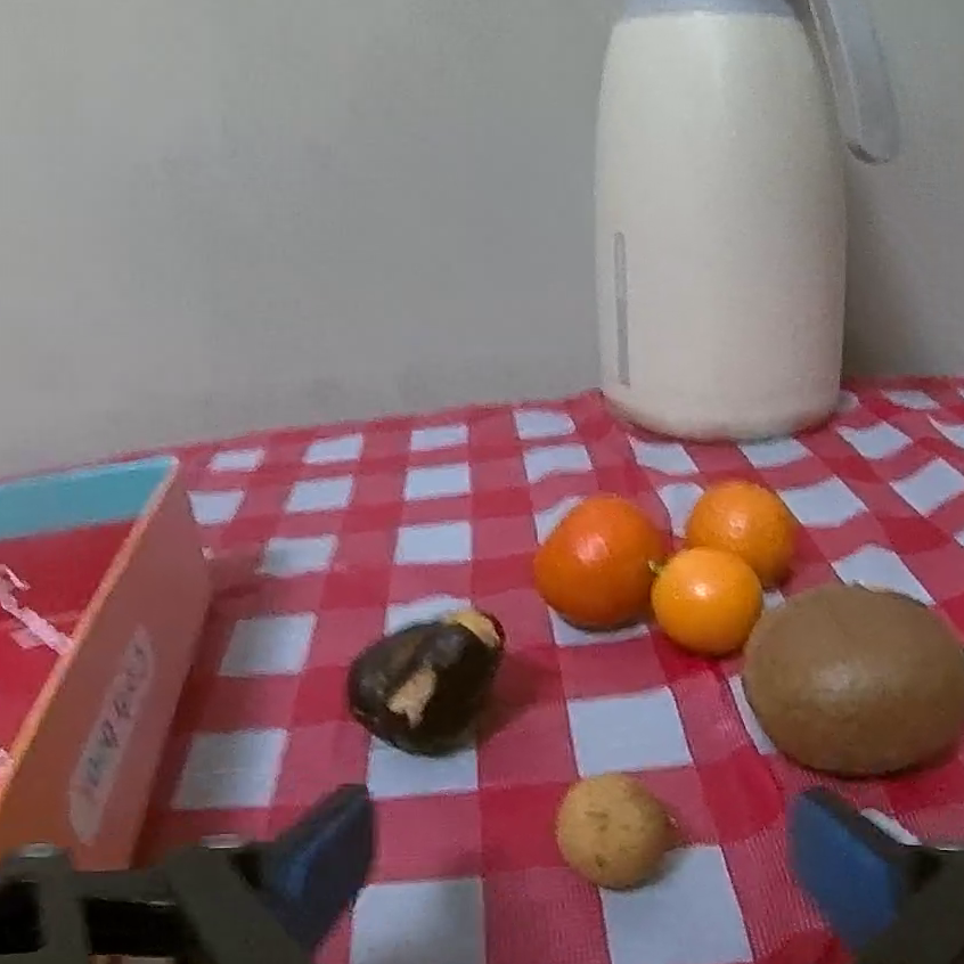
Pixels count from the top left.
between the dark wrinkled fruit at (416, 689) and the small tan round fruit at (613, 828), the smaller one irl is the small tan round fruit.
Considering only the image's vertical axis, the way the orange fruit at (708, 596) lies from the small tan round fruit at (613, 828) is up.
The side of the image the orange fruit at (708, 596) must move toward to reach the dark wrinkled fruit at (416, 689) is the left.
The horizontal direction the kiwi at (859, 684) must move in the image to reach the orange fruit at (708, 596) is left.
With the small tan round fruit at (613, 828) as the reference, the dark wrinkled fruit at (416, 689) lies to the left in the picture.
